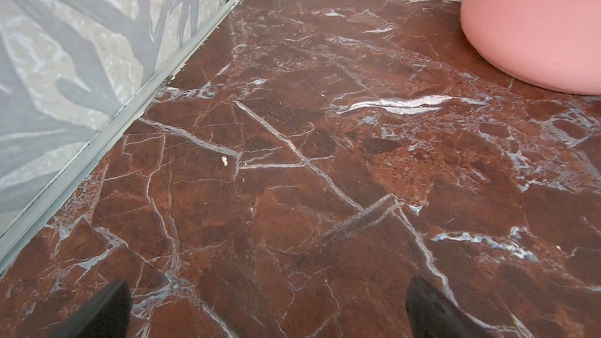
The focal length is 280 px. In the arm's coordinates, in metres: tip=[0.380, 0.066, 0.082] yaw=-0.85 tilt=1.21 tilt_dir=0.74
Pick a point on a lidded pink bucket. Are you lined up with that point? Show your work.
Lidded pink bucket: pixel (562, 15)
Spot straight below the gripper: (275, 336)
Offset right in the picture ≈ 0.207 m
Offset up in the picture ≈ 0.163 m
Picture right, in the arm's axes = (cos(yaw), sin(yaw)) = (cos(-0.85), sin(-0.85)) = (0.660, -0.751)
Picture up, in the arm's axes = (-sin(yaw), cos(yaw)) = (0.751, 0.660)
Move = offset right × picture right + offset up × picture up = 0.207 × (0.660, -0.751) + 0.163 × (0.751, 0.660) = (0.259, -0.048) m
Goal = tip + move = (0.380, 0.066) + (0.259, -0.048) = (0.639, 0.018) m
Length of the move = √(0.259² + (-0.048)²) = 0.263 m
Lined up (within 0.02 m)? 0.263 ≥ 0.02, so no
